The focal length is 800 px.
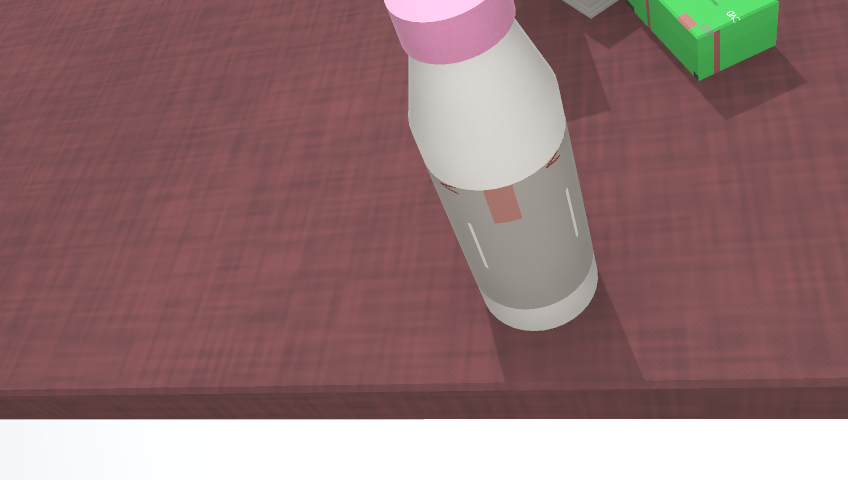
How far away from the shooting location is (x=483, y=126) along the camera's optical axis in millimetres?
204

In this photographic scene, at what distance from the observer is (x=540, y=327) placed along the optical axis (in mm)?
279

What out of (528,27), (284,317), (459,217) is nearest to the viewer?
(459,217)

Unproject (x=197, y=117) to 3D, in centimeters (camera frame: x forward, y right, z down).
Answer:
(40.9, -11.6, -6.3)

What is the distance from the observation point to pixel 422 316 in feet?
0.979

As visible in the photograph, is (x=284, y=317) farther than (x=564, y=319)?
Yes

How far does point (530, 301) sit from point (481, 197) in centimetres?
5.6

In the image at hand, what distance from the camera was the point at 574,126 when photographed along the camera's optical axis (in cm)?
33.2

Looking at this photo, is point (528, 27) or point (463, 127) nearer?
point (463, 127)

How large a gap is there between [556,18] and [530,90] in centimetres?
18.5

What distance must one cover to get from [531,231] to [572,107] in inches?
4.71

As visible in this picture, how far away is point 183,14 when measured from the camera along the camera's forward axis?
0.472 meters

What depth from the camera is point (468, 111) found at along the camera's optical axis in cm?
20.2

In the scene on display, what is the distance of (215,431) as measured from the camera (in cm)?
124.7

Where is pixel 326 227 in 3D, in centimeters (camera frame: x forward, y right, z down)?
(33.9, -4.1, -0.5)

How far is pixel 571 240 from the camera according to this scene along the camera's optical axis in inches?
9.86

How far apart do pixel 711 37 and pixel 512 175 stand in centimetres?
14.3

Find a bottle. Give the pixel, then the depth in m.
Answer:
(499, 156), 0.210 m
